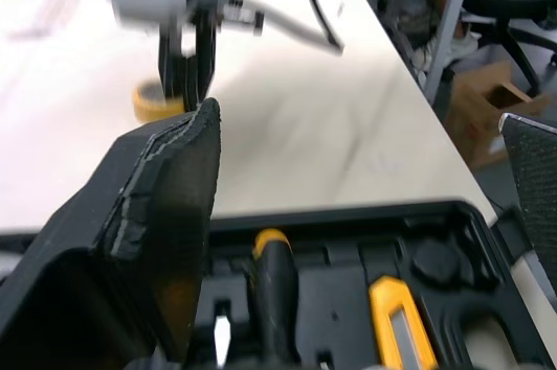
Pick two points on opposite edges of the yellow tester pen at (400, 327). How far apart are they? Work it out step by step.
Real size ≈ 2.6 cm
Endpoints: (376, 336), (420, 320)
Size in the image = √((420 - 376)² + (336 - 320)²) = 47 px
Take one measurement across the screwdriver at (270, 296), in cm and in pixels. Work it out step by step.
Real size ≈ 2.5 cm
Endpoints: (252, 296), (297, 296)
Size in the image = 297 - 252 = 45 px
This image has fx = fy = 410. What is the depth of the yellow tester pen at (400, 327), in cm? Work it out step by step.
Depth = focal length · real size / size in the image = 410 · 2.6 / 47 = 22.7 cm
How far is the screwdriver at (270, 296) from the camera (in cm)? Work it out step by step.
Depth = focal length · real size / size in the image = 410 · 2.5 / 45 = 22.8 cm
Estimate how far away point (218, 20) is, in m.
0.29
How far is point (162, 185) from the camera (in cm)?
6.2
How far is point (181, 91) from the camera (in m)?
0.33
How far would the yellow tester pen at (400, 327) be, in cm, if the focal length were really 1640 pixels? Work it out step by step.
Depth = focal length · real size / size in the image = 1640 · 2.6 / 47 = 90.7 cm
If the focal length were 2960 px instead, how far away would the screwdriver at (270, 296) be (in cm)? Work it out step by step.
Depth = focal length · real size / size in the image = 2960 · 2.5 / 45 = 164.4 cm
